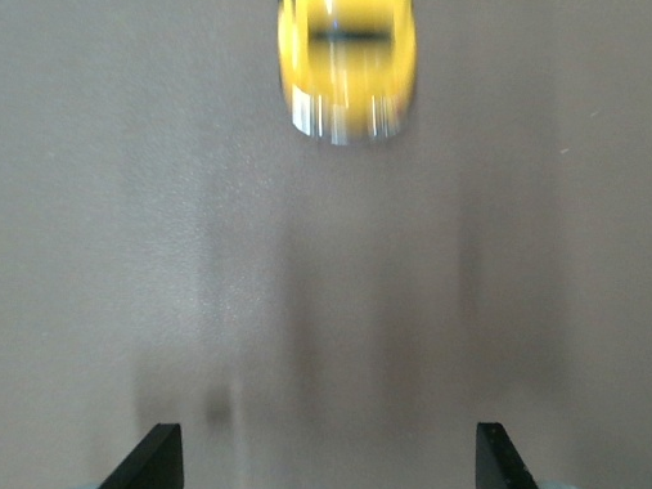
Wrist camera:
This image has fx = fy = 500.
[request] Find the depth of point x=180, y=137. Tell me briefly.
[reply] It's roughly 18.0 cm from the lens.
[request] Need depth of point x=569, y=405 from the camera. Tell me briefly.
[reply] Depth: 18.4 cm.
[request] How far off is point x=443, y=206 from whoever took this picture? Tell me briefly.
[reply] About 18.3 cm from the camera.
